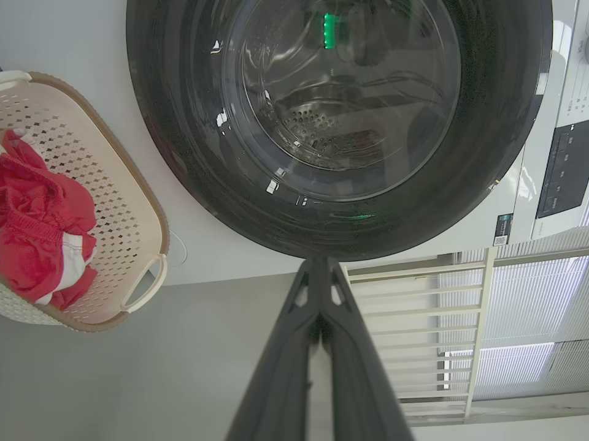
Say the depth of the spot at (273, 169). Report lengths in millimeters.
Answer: 490
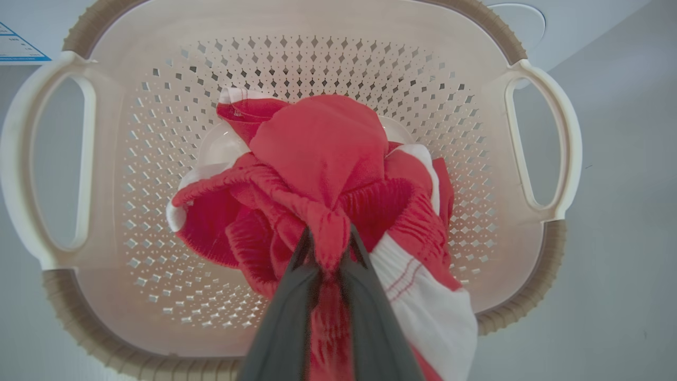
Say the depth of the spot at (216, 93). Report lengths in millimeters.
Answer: 277
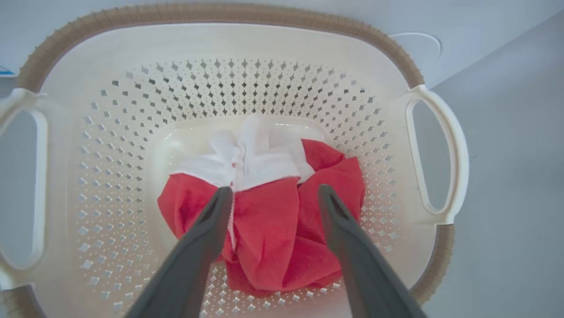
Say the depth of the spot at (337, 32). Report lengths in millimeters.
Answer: 177
